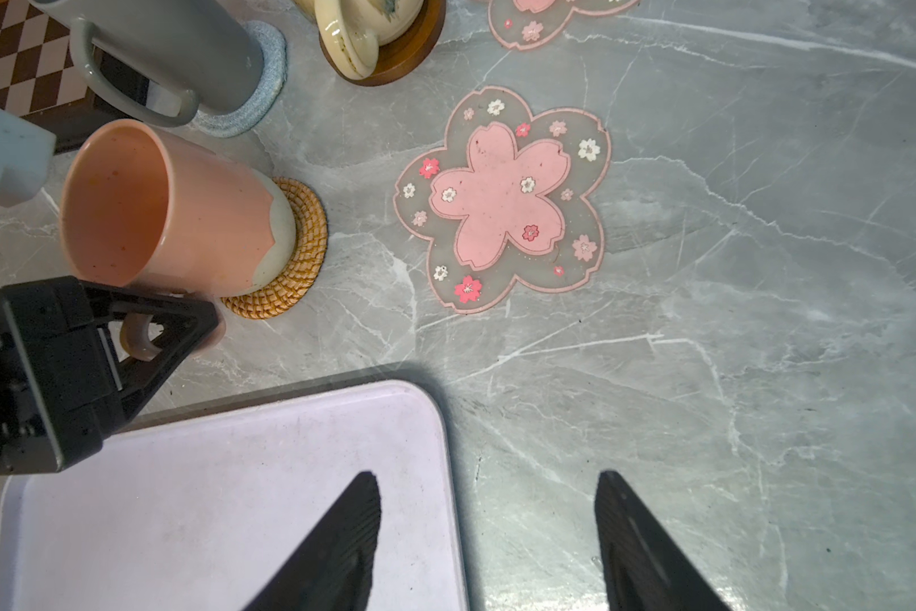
teleop check: sideways distance from claw to the grey cup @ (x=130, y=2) in centimetres? Answer: Left by 23 centimeters
what move, relative to the hand itself, reaches the pink flower coaster @ (x=490, y=196)
Report lengths in centimetres. Answer: Left by 0 centimeters / up by 1 centimeter / forward by 20 centimeters
Quick one: fingertip distance to the rattan coaster @ (x=266, y=303) in centimetres? Answer: 26 centimeters
How far does the TCP still need to travel forward to reach the level of the grey cup in centimetres? Answer: 23 centimeters
The grey cup: how far above or below the gripper axis, as the wrist camera sees it in centimetres? Answer: Up by 12 centimeters
